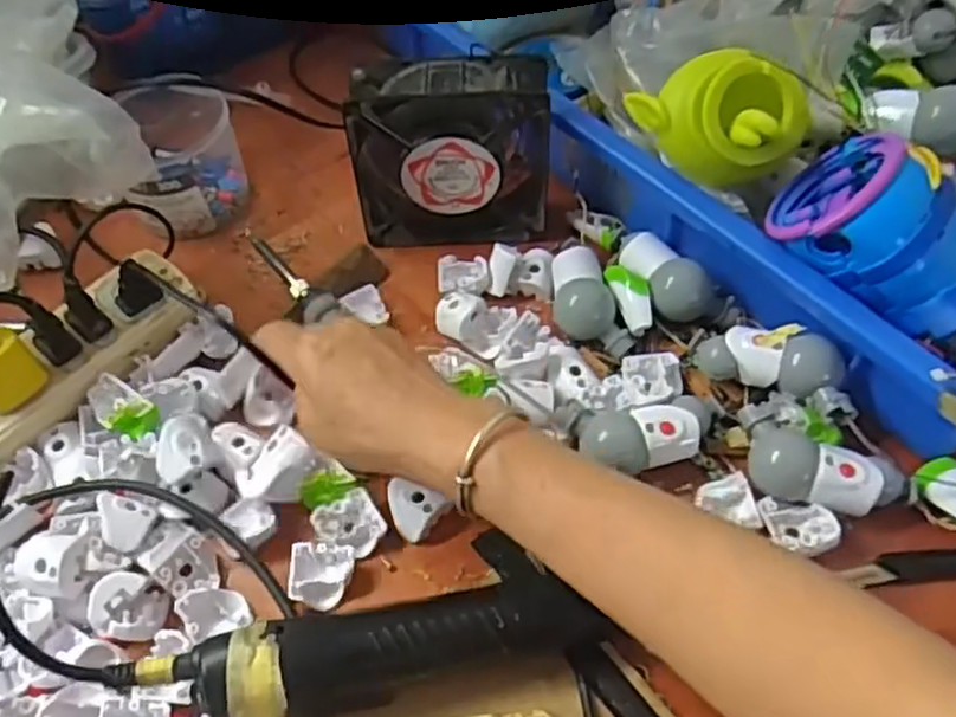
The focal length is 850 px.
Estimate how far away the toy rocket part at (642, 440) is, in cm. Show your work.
Edge pixels: (576, 438), (710, 416)
Actual span ≈ 7.2 cm
Span in pixels = sqrt((710 - 576)^2 + (438 - 416)^2) = 136 px
Depth = focal length * actual span / span in pixels = 850 * 7.2 / 136 = 45.0 cm
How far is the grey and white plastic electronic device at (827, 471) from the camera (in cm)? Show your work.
Edge pixels: (750, 443), (903, 495)
Actual span ≈ 8.2 cm
Span in pixels = sqrt((903 - 750)^2 + (495 - 443)^2) = 162 px
Depth = focal length * actual span / span in pixels = 850 * 8.2 / 162 = 43.0 cm
